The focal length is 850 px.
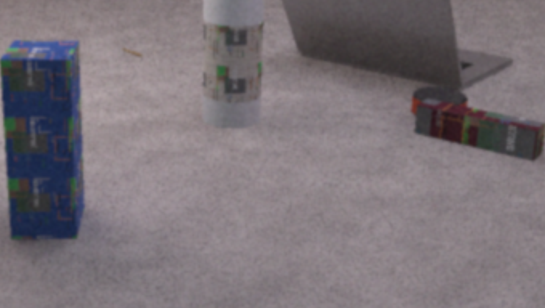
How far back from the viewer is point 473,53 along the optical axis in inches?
65.65

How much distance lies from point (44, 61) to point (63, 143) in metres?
0.09

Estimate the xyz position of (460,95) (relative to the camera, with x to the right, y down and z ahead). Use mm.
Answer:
(293, -92, 1333)

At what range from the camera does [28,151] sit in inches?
34.52

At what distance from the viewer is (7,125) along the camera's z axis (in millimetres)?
864

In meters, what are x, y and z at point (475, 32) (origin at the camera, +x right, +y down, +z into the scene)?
(0.449, -0.269, 1.887)

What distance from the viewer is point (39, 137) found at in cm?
87.2

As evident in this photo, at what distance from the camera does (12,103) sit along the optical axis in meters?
0.86

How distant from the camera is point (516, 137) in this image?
1.18 m

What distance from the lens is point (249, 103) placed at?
1253 mm

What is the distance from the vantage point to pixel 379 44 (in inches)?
59.27

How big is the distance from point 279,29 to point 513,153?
78.4 centimetres

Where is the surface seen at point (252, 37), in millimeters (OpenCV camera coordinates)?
(-29, -168, 1218)

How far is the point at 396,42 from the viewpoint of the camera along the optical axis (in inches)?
58.13
